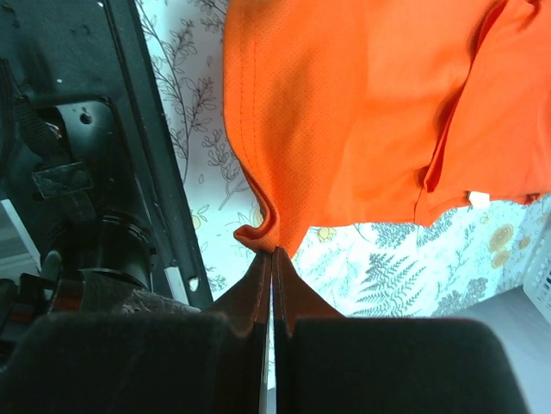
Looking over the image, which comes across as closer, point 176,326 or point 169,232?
point 176,326

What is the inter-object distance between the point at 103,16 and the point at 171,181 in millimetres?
101

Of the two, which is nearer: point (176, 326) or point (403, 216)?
point (176, 326)

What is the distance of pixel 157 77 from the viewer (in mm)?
196

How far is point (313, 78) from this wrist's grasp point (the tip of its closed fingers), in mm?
89

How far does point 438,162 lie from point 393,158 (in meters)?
0.043

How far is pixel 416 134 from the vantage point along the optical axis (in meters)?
0.271

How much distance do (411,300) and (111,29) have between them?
1.291ft

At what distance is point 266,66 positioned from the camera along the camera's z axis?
15.5 cm

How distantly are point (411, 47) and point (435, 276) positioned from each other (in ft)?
0.886

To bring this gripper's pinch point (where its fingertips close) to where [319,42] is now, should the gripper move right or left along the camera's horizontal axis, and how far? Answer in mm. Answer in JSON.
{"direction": "right", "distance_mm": 23}

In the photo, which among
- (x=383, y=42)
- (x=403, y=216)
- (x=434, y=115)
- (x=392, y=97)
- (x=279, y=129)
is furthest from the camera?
(x=403, y=216)

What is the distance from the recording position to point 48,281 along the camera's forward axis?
13.6 cm

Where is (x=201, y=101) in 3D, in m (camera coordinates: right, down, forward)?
(-0.046, -0.068, 0.211)

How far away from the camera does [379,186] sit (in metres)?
0.286

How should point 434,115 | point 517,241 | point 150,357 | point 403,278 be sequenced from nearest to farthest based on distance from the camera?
1. point 150,357
2. point 434,115
3. point 403,278
4. point 517,241

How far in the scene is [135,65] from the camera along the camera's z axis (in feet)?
0.627

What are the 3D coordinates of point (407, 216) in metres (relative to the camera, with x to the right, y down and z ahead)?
(0.124, 0.006, 0.317)

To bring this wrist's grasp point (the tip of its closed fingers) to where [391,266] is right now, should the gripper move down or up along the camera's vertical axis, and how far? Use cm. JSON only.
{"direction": "down", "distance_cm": 3.9}

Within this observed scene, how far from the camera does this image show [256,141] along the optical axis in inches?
6.28

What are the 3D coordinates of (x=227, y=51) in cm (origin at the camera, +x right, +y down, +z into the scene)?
(-2.1, -6.9, 14.5)

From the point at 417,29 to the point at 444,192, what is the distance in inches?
6.14

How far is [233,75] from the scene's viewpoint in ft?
0.484

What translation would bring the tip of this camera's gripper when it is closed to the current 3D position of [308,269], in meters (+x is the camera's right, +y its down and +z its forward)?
(0.032, 0.036, 0.167)

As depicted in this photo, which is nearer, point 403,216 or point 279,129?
point 279,129

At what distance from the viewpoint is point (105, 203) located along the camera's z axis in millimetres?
217
